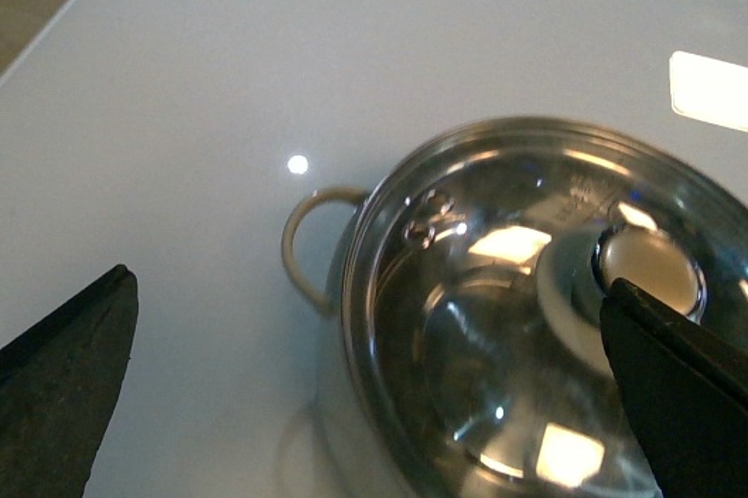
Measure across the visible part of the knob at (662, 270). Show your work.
Actual size ≈ 4.0 cm
Endpoints: (596, 250), (702, 283)
Size in pixels = √((702 − 596)² + (283 − 250)²) = 111 px
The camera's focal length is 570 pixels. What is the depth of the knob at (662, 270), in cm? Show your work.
Depth = focal length × actual size / size in pixels = 570 × 4.0 / 111 = 20.5 cm
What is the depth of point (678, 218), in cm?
30.7
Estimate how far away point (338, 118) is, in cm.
51.0
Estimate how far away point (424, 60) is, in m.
0.558
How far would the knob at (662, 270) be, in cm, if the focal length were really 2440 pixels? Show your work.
Depth = focal length × actual size / size in pixels = 2440 × 4.0 / 111 = 87.9 cm
